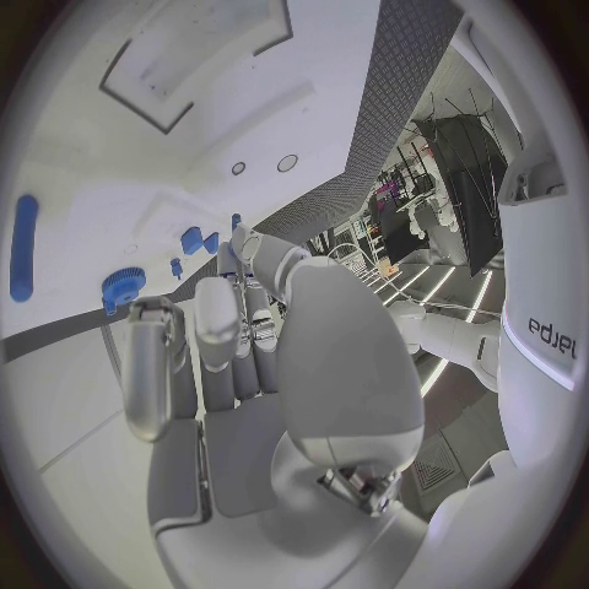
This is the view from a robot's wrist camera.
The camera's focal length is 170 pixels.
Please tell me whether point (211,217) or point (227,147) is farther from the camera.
Point (211,217).
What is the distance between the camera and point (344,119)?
About 0.117 meters.
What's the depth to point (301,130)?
About 0.113 meters.
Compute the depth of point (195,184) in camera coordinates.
About 0.111 meters.
